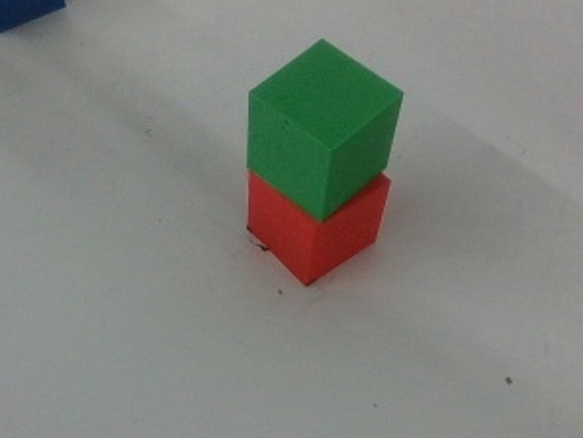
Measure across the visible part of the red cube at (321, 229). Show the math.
Real size ≈ 6.8 cm
Edge pixels: (248, 228), (377, 230)
Size in the image = sqrt((377 - 248)^2 + (230 - 228)^2) = 129 px
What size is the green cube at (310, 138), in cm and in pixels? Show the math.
Real size ≈ 6.8 cm
Edge pixels: (274, 187), (364, 67)
Size in the image = sqrt((364 - 274)^2 + (187 - 67)^2) = 150 px
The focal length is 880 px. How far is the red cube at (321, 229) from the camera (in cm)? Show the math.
Depth = focal length * real size / size in the image = 880 * 6.8 / 129 = 46.4 cm
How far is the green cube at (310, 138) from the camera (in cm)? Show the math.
Depth = focal length * real size / size in the image = 880 * 6.8 / 150 = 39.9 cm
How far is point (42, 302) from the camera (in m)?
0.455
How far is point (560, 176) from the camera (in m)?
0.504
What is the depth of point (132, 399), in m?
0.428
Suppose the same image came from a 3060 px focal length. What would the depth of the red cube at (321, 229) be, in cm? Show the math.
Depth = focal length * real size / size in the image = 3060 * 6.8 / 129 = 161.3 cm
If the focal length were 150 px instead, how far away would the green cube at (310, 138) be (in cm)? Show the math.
Depth = focal length * real size / size in the image = 150 * 6.8 / 150 = 6.8 cm
